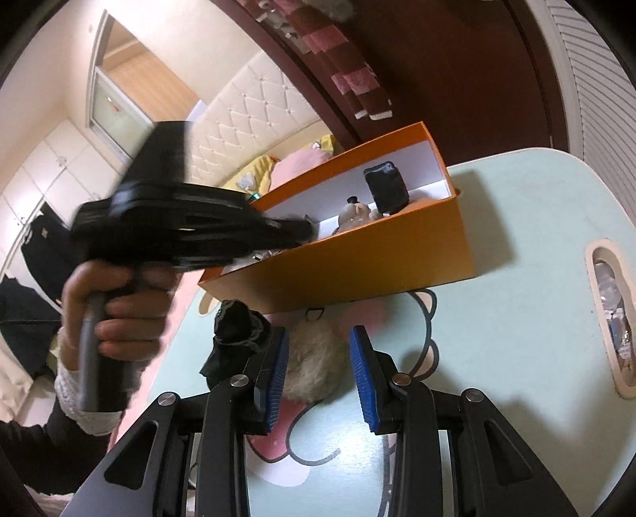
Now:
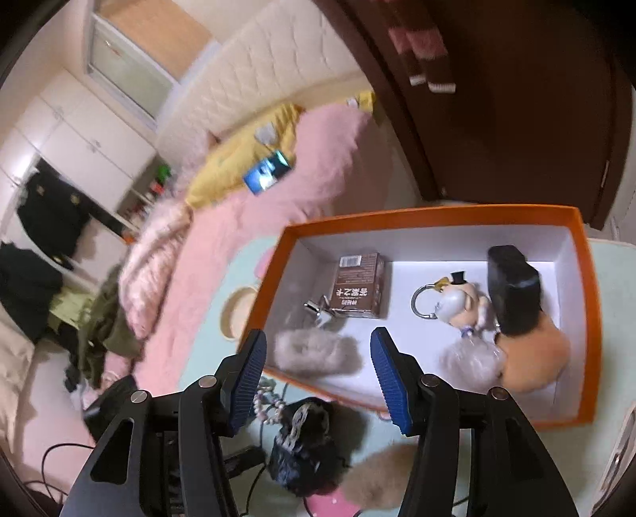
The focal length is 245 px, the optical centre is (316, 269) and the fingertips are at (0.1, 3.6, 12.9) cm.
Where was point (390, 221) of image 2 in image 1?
[309, 180]
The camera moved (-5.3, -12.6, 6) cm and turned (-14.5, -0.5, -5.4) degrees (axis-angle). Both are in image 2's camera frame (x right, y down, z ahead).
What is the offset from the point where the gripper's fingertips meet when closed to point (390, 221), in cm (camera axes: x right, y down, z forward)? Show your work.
Same point in image 1: (309, 180)
Lens distortion: small
Corrected for the turn = (309, 180) rotated by (14.5, 0.5, 5.4) degrees = (323, 101)
Shift in y = 101 - 221 = -120 px
Pixels from centre = 101 - 269 = -168 px
Depth = (focal length * move down - pixels from centre * move ahead) / shift = (245 * (-12.6) - (-168) * 6) / (-120) = (-3087 - (-1008)) / (-120) = -2079 / (-120) = 17.3 cm
Right of the camera ~ 5.5 cm
Down from the camera ~ -3.6 cm
From the fingertips = (right, down, depth) - fingertips = (5.5, -3.6, 17.3) - (0.1, 3.6, 12.9) = (5.4, -7.2, 4.4) cm
Between the fingers? no
